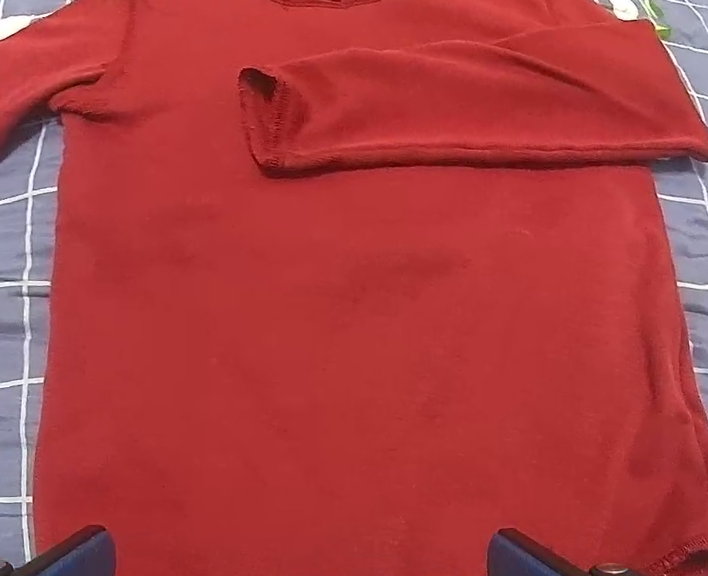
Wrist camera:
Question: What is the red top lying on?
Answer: A grey-blue cloth with white grid lines

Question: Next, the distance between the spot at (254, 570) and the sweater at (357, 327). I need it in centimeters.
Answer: Roughly 13.5cm.

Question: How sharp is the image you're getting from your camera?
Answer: It's a bit soft and grainy, but the main things are easy to make out.

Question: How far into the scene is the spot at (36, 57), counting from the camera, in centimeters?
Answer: 37.6cm from the camera.

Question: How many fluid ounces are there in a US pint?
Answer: There are 16 US fluid ounces in a US pint.

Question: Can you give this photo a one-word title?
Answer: Laundry

